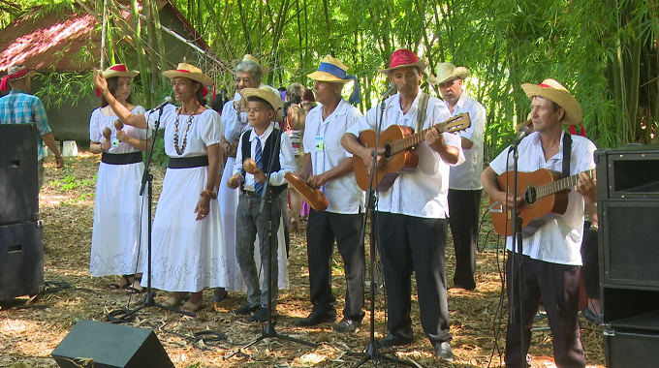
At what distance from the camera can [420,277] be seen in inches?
177

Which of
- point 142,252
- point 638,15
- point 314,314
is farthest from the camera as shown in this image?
point 142,252

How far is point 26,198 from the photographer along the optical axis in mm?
5879

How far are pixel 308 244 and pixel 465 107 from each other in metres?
1.97

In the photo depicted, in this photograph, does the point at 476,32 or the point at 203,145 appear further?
the point at 476,32

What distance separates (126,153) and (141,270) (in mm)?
1058

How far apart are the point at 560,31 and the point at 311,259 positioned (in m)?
3.25

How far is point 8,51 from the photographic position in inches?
714

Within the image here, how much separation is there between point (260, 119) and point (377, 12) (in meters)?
5.44

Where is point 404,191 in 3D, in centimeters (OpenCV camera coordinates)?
(47, 5, 450)

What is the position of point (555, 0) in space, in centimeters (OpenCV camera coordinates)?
(171, -139, 539)

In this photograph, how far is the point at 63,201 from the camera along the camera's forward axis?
11531 mm

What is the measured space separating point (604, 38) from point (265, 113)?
2457 mm

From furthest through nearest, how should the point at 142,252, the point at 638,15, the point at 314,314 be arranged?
1. the point at 142,252
2. the point at 314,314
3. the point at 638,15

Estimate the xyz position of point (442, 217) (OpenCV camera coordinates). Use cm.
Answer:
(71, 21, 449)

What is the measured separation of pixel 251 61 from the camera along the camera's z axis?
6059mm

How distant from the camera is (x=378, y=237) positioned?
184 inches

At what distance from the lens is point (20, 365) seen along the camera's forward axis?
3.94 metres

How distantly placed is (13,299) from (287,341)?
2592 mm

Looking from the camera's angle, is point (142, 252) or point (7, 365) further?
point (142, 252)

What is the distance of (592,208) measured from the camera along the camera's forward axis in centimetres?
420

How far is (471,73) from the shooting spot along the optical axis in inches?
380
